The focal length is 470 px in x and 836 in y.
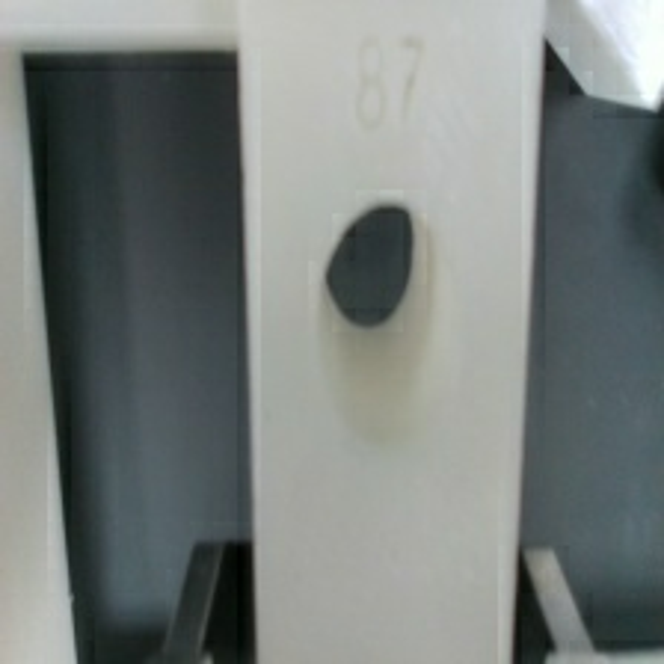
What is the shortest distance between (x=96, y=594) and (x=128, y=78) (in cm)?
10.6

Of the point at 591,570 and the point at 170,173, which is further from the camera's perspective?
the point at 591,570

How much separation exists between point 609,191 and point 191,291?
0.459 feet

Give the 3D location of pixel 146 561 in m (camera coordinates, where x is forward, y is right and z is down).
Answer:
(0.172, -0.070, 0.048)

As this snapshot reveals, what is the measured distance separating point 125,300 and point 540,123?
139 mm

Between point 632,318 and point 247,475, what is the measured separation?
0.139 metres

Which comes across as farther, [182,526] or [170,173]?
[182,526]

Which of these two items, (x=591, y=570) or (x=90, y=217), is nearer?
(x=90, y=217)

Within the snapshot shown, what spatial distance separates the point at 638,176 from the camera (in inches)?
6.11

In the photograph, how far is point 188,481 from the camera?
0.167 meters

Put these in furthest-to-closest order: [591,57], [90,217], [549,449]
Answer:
1. [549,449]
2. [90,217]
3. [591,57]

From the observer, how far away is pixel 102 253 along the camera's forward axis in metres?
0.153

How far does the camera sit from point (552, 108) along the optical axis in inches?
5.92

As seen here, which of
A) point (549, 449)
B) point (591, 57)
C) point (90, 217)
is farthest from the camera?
point (549, 449)

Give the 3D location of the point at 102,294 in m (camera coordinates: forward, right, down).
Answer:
(0.155, -0.077, -0.006)

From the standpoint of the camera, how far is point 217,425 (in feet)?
0.538

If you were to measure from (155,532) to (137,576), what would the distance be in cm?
1.3

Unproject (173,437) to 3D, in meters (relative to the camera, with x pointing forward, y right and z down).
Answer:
(0.164, -0.057, 0.022)

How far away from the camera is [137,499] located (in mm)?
168

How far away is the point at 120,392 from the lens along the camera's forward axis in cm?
16.1

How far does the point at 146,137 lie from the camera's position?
0.147 m

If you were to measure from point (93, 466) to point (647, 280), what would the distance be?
19.6cm

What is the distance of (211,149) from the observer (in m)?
0.148
